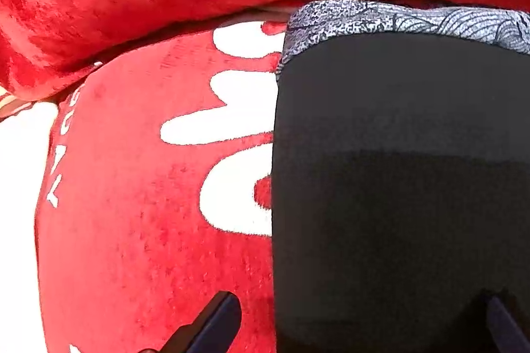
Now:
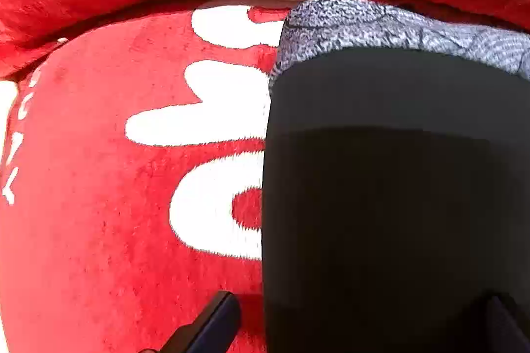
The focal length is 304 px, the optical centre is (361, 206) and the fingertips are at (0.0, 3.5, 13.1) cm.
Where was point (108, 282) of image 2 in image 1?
[143, 265]
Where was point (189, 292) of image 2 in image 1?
[216, 269]
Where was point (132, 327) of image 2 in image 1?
[163, 305]
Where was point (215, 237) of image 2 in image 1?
[240, 218]
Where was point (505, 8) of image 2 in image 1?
out of view
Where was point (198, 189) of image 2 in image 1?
[224, 178]
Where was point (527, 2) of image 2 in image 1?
out of view
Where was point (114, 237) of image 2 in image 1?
[150, 225]
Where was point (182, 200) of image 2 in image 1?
[210, 189]
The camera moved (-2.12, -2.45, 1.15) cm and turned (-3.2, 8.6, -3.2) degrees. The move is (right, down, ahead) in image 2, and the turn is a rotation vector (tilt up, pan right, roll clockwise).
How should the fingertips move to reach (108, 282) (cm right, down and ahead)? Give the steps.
Match in image 1: (143, 265)
Lens distortion: too large to triangulate
Depth ≈ 13.9 cm
Right of the camera ≈ -16.1 cm
Down from the camera ≈ 4.9 cm
From the fingertips = (right, down, depth) - fingertips = (-16.1, 4.9, 13.9) - (0.0, 3.5, 13.1) = (-16.1, 1.4, 0.8) cm
If I closed now, would that point be between the fingertips? no
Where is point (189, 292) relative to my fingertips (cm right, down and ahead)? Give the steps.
Match in image 1: (216, 269)
Lens distortion: too large to triangulate
Depth ≈ 15.0 cm
Right of the camera ≈ -9.9 cm
Down from the camera ≈ 5.0 cm
From the fingertips = (right, down, depth) - fingertips = (-9.9, 5.0, 15.0) - (0.0, 3.5, 13.1) = (-9.9, 1.5, 1.9) cm
If I closed now, would that point be between the fingertips? no
